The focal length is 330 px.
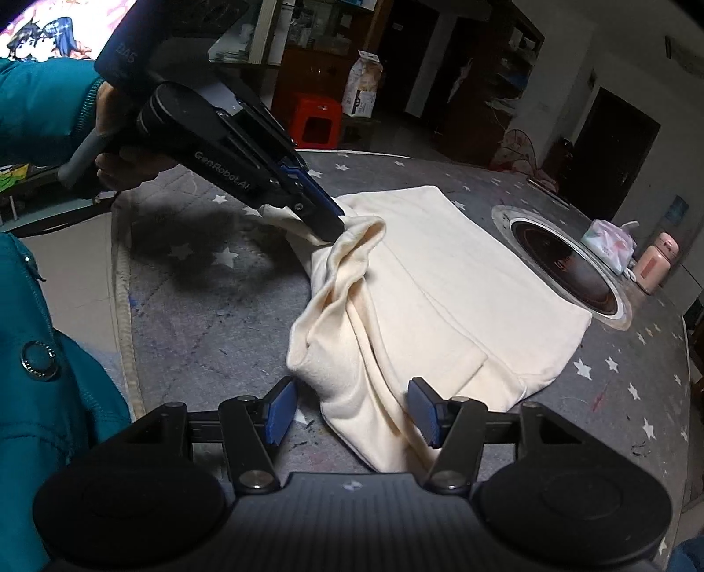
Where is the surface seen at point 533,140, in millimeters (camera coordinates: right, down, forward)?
(2308, -2093, 3319)

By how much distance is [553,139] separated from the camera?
10.728 ft

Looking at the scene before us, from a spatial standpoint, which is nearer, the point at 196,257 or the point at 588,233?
the point at 196,257

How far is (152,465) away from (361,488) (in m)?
0.043

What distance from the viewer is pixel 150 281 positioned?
0.202m

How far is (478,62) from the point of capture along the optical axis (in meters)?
2.816

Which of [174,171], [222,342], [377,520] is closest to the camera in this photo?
[377,520]

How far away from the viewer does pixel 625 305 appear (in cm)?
43.4

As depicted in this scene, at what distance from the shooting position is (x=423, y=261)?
0.990 feet

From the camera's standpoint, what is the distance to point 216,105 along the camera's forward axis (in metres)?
0.151

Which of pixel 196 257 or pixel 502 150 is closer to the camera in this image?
pixel 196 257

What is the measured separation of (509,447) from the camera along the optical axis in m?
0.181

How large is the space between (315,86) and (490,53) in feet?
7.935

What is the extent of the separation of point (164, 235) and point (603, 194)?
5023 millimetres

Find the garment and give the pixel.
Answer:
(440,299)

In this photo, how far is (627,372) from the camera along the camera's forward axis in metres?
0.288

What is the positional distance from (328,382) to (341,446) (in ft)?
0.135

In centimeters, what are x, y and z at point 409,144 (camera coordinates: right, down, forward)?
(66.7, -185.9, 343.5)
